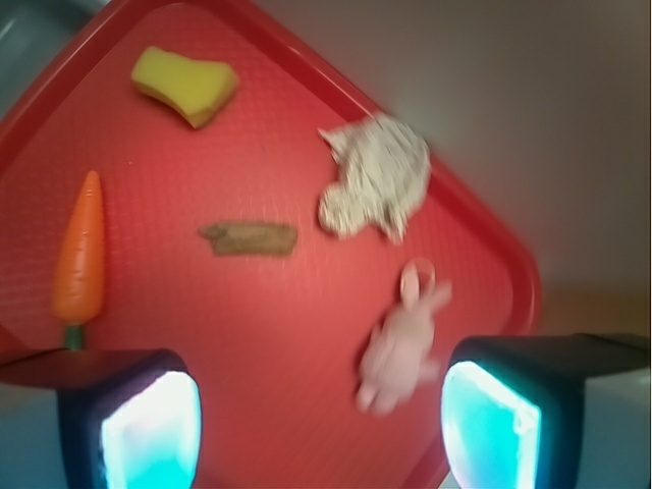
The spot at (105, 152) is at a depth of 225 millimeters.
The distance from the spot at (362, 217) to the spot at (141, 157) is 162 millimeters.
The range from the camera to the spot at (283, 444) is 246 millimeters.
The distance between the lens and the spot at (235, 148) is 245 millimeters.
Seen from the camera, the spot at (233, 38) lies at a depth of 248 millimeters.
